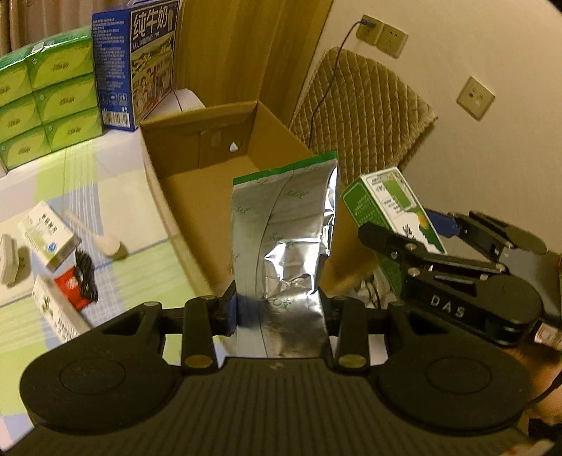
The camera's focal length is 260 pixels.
How far back from the lens is the spot at pixel (x=80, y=194)?
A) 37.4 cm B) 26.2 cm
Answer: A
How far back from the lens is the spot at pixel (x=343, y=230)?
A) 36.0 cm B) 64.7 cm C) 20.0 cm
Answer: A
How far back from the lens is the spot at pixel (x=407, y=332)?
A) 4.1 cm B) 21.4 cm C) 12.3 cm D) 7.1 cm
Answer: D
How far back from the lens is the spot at pixel (x=313, y=264)?
A) 5.4 cm B) 11.4 cm
Answer: B
How far back from the lens is the spot at pixel (x=128, y=298)?
A) 58.9 cm B) 30.8 cm C) 112.8 cm
Answer: B
How far back from the lens is the spot at pixel (x=166, y=64)?
A) 97.7 cm B) 52.3 cm C) 28.0 cm
Answer: B
Measure how far the spot at pixel (x=313, y=264) and the spot at pixel (x=80, y=194) are from each other.
A) 98.5 cm B) 45.6 cm
Answer: B
